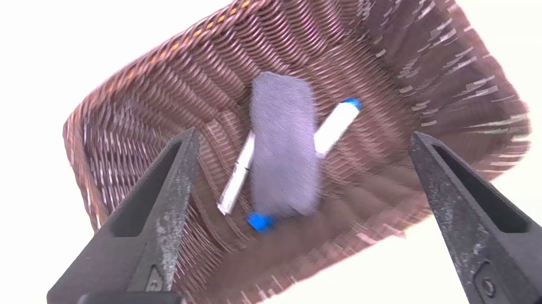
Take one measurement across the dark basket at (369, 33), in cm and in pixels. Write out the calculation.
Actual size ≈ 19.7 cm
Opposite edges: (215, 13), (360, 249)
Size in pixels = √((360 - 215)² + (249 - 13)²) = 277 px
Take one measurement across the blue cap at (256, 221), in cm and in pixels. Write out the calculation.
Actual size ≈ 2.4 cm
Opposite edges: (247, 218), (271, 226)
Size in pixels = √((271 - 247)² + (226 - 218)²) = 25 px
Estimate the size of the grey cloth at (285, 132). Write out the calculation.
Actual size ≈ 13.3 cm
Opposite edges: (285, 76), (286, 216)
Size in pixels = √((286 - 285)² + (216 - 76)²) = 140 px
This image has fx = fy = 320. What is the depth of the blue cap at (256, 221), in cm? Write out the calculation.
Depth = focal length · actual size / size in pixels = 320 · 2.4 / 25 = 30.7 cm
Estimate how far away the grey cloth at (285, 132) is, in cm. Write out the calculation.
Depth = focal length · actual size / size in pixels = 320 · 13.3 / 140 = 30.4 cm
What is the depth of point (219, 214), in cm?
31.1
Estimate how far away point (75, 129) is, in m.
0.241
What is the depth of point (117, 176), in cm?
26.1
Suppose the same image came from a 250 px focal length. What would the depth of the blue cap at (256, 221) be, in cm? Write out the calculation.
Depth = focal length · actual size / size in pixels = 250 · 2.4 / 25 = 24.0 cm
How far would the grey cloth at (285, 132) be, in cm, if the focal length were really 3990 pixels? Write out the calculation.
Depth = focal length · actual size / size in pixels = 3990 · 13.3 / 140 = 379.1 cm
